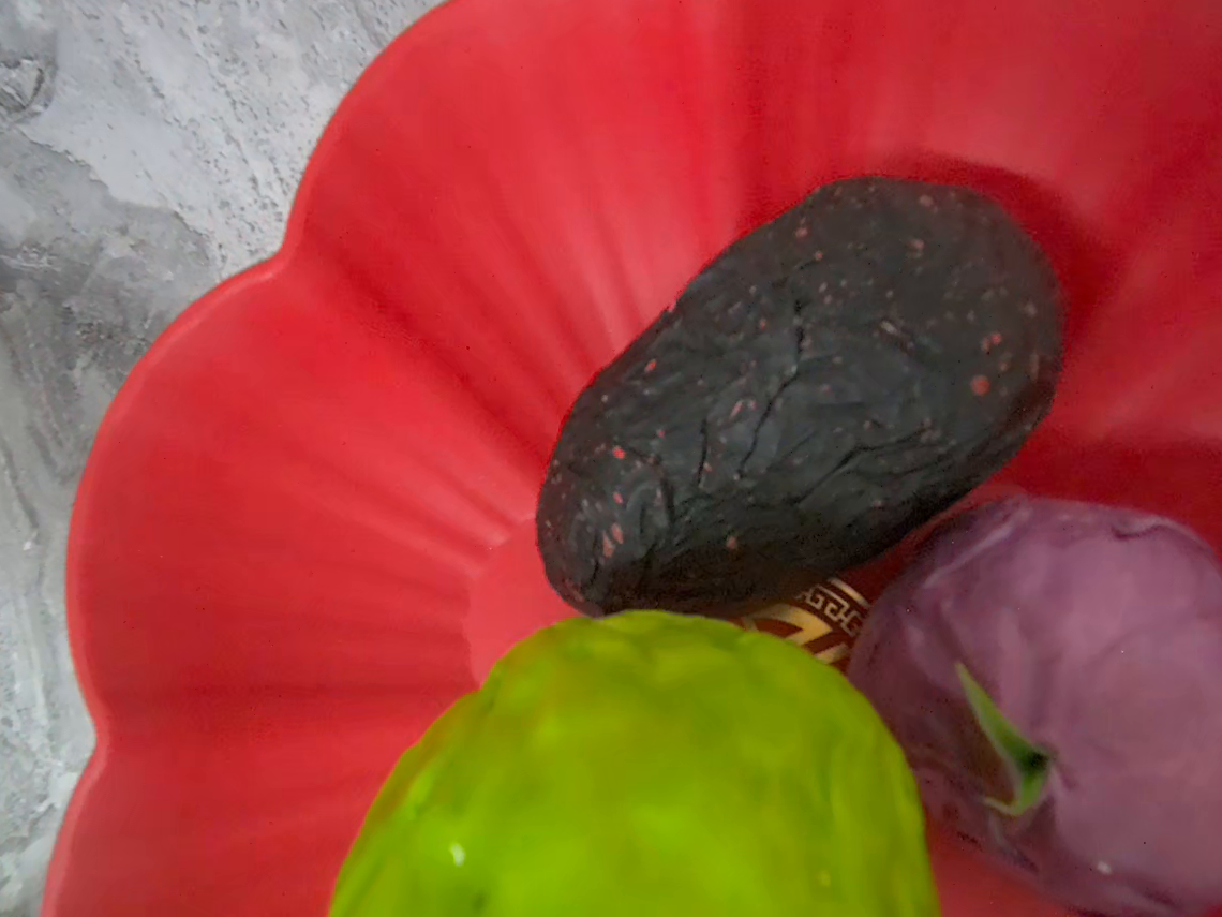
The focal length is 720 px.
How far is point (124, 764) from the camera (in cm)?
12.8
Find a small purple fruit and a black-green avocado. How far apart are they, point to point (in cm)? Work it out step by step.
Small purple fruit: pixel (1099, 699), depth: about 9.0 cm
Black-green avocado: pixel (799, 387), depth: about 10.4 cm
Gap across the image: about 5.2 cm
Depth gap = 10.4 - 9.0 = 1.4 cm
Straight-line distance = sqrt(gap across the image^2 + depth gap^2) = sqrt(5.2^2 + 1.4^2) = 5.4 cm
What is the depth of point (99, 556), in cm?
13.1
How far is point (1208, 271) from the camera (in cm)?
11.5
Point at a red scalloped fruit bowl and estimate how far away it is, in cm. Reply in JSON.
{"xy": [410, 299], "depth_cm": 14.0}
